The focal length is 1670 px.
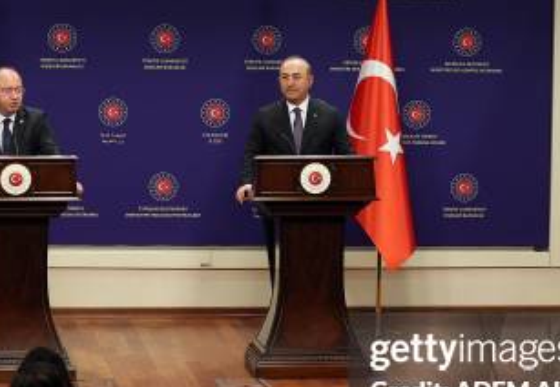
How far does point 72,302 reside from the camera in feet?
35.2

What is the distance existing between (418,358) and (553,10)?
102 inches

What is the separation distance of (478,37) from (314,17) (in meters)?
1.10

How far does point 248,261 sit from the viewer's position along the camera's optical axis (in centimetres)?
1087

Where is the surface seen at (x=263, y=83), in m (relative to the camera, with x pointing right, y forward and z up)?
(-0.11, 10.84, 0.71)

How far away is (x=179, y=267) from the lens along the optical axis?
10.8m

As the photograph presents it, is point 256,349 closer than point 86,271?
Yes

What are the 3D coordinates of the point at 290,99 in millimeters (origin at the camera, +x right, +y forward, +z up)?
(62, 9489, 532)

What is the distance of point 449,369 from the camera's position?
9817 millimetres

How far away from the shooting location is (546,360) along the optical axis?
9.61 meters

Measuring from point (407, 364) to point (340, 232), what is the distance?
1.45 m

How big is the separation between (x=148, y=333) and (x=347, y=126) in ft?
5.80

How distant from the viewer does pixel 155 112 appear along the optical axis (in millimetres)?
10770

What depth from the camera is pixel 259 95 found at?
10824mm

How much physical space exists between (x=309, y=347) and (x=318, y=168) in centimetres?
93

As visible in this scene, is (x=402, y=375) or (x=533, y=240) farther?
(x=533, y=240)

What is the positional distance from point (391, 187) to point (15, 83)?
246 cm

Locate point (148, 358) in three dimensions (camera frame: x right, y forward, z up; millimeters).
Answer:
(-731, 9272, -919)

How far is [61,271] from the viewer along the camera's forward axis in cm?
1071

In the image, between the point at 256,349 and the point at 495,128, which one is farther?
the point at 495,128

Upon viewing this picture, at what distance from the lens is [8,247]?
832 cm
